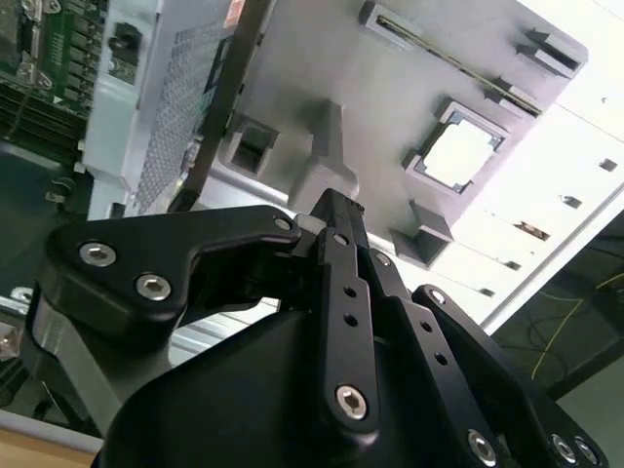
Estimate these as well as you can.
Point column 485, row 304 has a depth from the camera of 41.2 centimeters.
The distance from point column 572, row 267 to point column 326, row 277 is 154.6 centimeters.
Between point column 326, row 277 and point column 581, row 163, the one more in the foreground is point column 326, row 277.
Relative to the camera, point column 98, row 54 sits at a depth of 27.7 centimeters.
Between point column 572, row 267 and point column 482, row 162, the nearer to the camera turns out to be point column 482, row 162.
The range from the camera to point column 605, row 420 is 154.5 centimeters.
